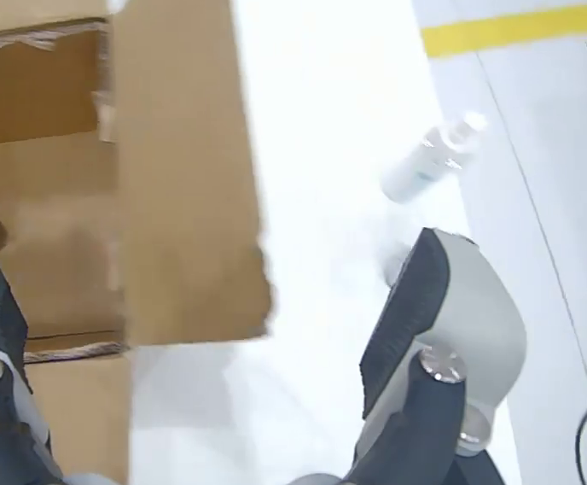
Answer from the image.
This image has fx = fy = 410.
<question>does the spot at (252, 48) exceed 28 in in distance from the camera
Answer yes or no.</question>
<answer>no</answer>
<question>Tell me how far into the scene the spot at (565, 82) sits, measured from the camera. Answer in inches.</question>
<answer>44.6</answer>
<question>Please report the distance between the lens and the spot at (274, 44). Answer in inches.</question>
<answer>17.5</answer>
<question>How far does the spot at (389, 209) lie from the point of view of this shot? Answer in inches.</question>
<answer>16.8</answer>
<question>Work out how far the spot at (182, 102) is from the camera's viewpoint. Answer in inches.</question>
<answer>8.2</answer>
